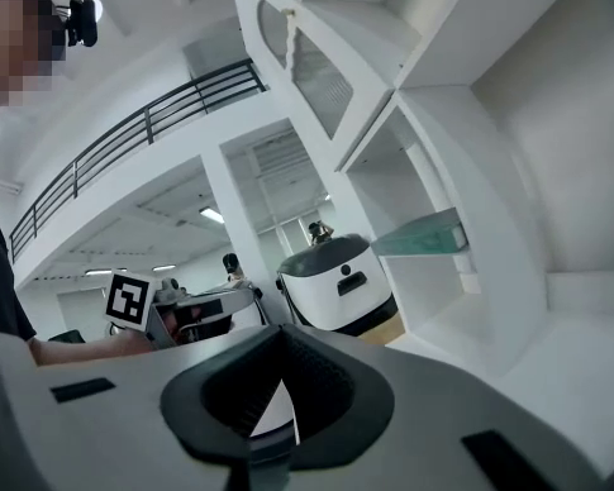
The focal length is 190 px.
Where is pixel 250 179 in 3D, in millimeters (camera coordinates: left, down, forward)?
(892, -1053, 2823)

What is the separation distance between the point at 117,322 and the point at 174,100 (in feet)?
9.791

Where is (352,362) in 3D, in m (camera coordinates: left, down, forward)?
(-0.019, 0.046, 0.071)

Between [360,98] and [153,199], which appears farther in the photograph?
[153,199]

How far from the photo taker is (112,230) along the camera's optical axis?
223.4 centimetres

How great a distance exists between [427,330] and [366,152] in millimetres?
479

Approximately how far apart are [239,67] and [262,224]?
3542 millimetres

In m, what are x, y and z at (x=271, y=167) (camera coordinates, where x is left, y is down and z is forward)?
(0.538, -1.214, 2.793)

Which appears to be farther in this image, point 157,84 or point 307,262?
point 157,84

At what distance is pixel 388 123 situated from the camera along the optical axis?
0.288 meters

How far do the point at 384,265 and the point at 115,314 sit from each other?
543 millimetres

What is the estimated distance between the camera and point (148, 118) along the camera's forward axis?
1683 millimetres

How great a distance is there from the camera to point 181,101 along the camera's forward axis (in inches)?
69.58

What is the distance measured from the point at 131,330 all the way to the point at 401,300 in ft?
1.843

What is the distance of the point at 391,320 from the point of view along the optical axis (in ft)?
2.625

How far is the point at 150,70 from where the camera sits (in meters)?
1.748

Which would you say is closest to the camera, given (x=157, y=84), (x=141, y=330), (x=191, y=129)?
(x=141, y=330)

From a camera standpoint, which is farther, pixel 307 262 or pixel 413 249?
pixel 307 262

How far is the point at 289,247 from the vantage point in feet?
16.322

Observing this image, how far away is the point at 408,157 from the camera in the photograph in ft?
1.686

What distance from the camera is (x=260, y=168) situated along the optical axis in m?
2.639

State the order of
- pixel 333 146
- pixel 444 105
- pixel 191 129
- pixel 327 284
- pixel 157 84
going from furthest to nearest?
1. pixel 157 84
2. pixel 191 129
3. pixel 327 284
4. pixel 333 146
5. pixel 444 105

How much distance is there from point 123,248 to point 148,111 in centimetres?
291.5
